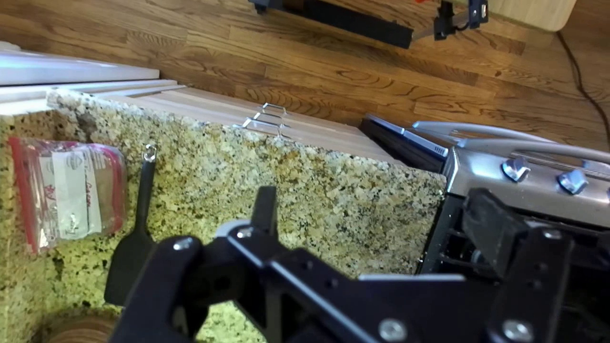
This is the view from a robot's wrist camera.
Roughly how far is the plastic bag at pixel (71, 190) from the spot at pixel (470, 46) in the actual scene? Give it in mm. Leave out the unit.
1679
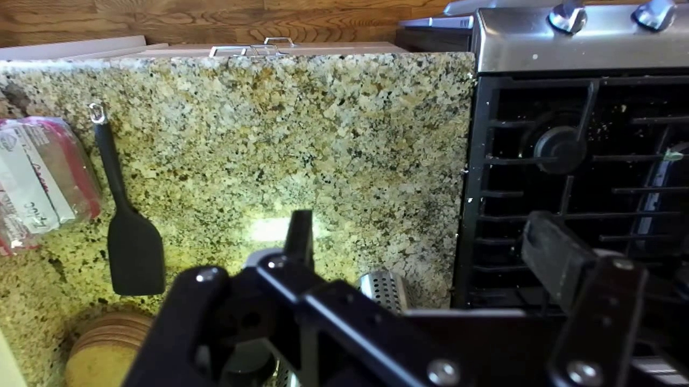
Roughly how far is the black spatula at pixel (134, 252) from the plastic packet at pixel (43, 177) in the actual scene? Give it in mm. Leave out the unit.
194
